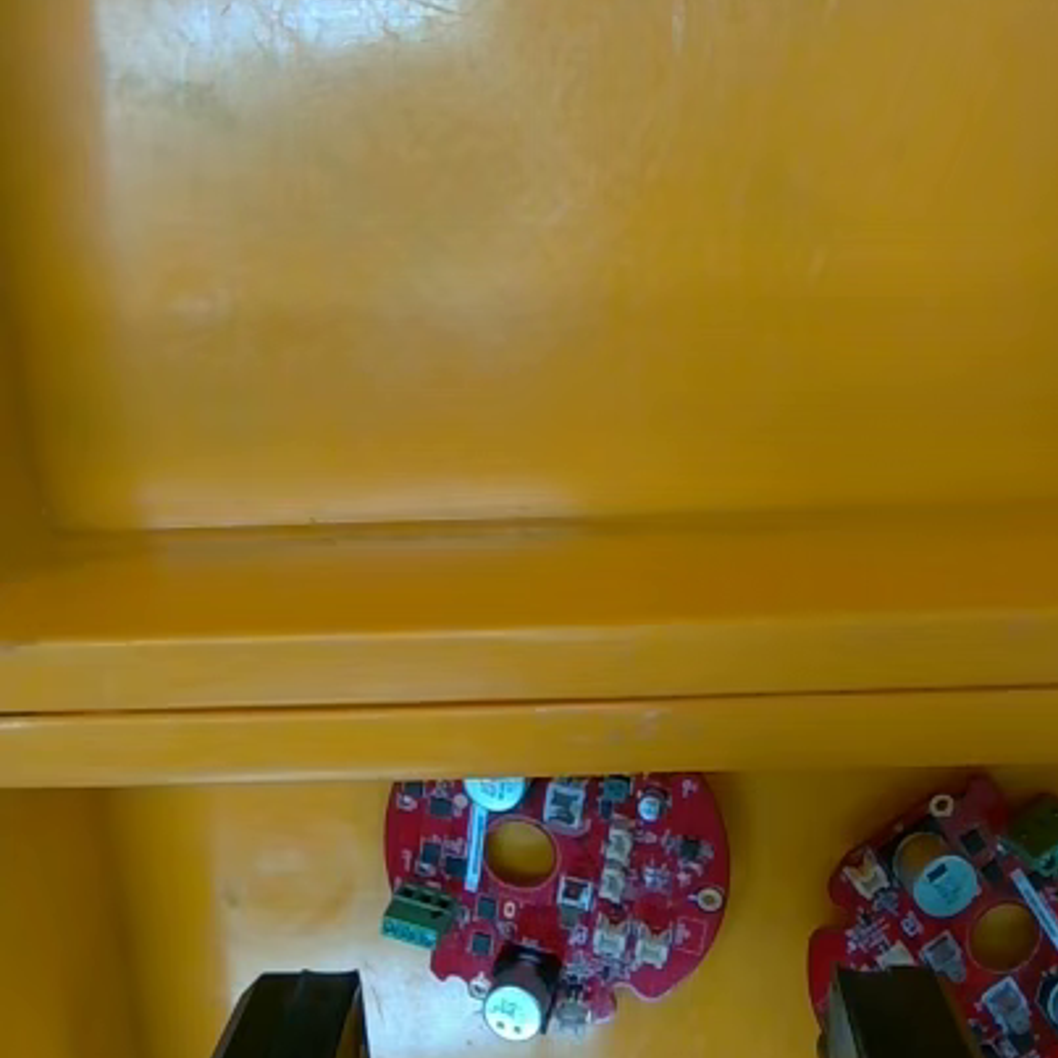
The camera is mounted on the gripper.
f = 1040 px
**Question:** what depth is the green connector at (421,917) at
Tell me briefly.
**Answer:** The green connector at (421,917) sits about 0.264 m away.

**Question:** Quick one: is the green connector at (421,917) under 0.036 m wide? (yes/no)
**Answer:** yes

